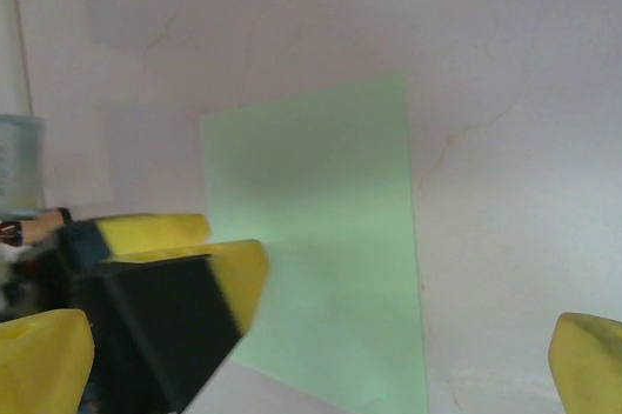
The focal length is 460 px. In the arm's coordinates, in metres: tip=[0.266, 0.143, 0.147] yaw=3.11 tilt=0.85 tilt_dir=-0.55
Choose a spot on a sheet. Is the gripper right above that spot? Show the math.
Sheet: at (323, 240)
Going straight down, the gripper lands at: (553, 230)
Gap right in the image ~ -0.131 m
Gap up in the image ~ -0.027 m
Image right, in the arm's axes = (cos(yaw), sin(yaw)) = (cos(3.11), sin(3.11)) = (-1.000, 0.032)
Image up, in the arm's axes = (-sin(yaw), cos(yaw)) = (-0.032, -1.000)
Move = gap right * image right + gap up * image up = -0.131 * (-1.000, 0.032) + (-0.027) * (-0.032, -1.000) = (0.132, 0.023) m
Goal = tip + move = (0.266, 0.143) + (0.132, 0.023) = (0.398, 0.166) m
Distance to move = sqrt(0.132**2 + 0.023**2) = 0.134 m
Lined up (within 0.02 m)? 0.134 >= 0.02, so no
